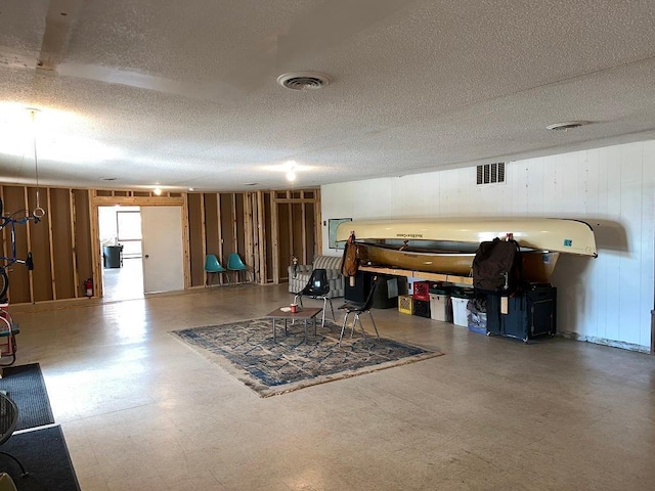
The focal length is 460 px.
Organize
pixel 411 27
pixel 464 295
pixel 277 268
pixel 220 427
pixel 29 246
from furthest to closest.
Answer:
pixel 277 268 → pixel 29 246 → pixel 464 295 → pixel 220 427 → pixel 411 27

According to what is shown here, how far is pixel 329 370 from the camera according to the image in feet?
15.0

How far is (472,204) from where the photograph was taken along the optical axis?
681 cm

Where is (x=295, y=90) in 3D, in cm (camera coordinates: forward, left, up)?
(277, 19, 93)

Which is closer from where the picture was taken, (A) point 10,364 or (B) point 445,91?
(B) point 445,91

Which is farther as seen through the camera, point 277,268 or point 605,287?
point 277,268

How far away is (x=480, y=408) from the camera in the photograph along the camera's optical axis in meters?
3.66

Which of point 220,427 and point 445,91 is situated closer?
point 445,91

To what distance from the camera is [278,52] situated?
215 centimetres

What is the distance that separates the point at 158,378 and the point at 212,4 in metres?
3.78

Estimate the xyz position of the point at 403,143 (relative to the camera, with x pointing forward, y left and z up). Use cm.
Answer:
(472, -78, 104)

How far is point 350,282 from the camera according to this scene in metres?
8.20

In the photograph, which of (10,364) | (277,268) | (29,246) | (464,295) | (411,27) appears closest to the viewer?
(411,27)

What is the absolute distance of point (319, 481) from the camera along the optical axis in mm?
2686

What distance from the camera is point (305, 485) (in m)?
2.64

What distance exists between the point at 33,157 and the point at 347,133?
144 inches

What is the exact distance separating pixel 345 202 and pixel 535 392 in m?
6.17

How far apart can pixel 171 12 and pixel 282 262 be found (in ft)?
32.6

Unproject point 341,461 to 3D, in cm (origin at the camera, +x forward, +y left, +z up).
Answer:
(290, -9, -136)

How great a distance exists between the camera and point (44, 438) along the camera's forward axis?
10.9 ft

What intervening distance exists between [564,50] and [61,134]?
3.83m

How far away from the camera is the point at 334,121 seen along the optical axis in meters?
3.63

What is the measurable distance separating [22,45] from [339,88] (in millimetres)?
1587
